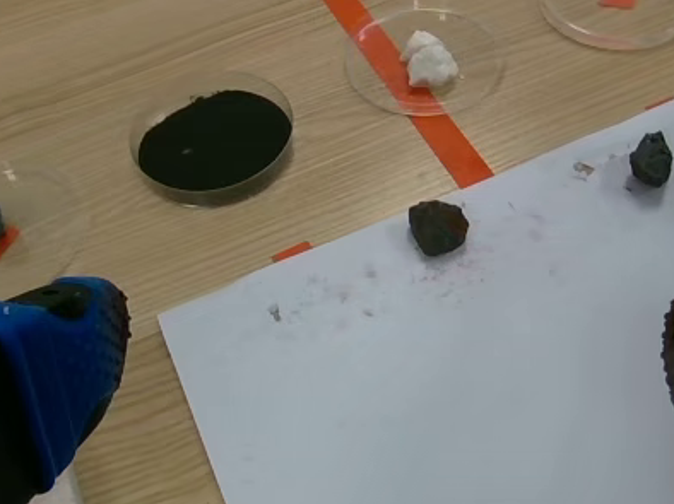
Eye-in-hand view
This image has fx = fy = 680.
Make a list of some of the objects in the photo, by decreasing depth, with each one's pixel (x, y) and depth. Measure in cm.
- clear petri dish: [373, 69]; 38.6 cm
- white rock: [419, 40]; 37.7 cm
- white rock: [431, 67]; 36.7 cm
- petri dish with black powder: [219, 139]; 36.3 cm
- dark rock: [652, 158]; 31.9 cm
- dark rock: [437, 228]; 31.1 cm

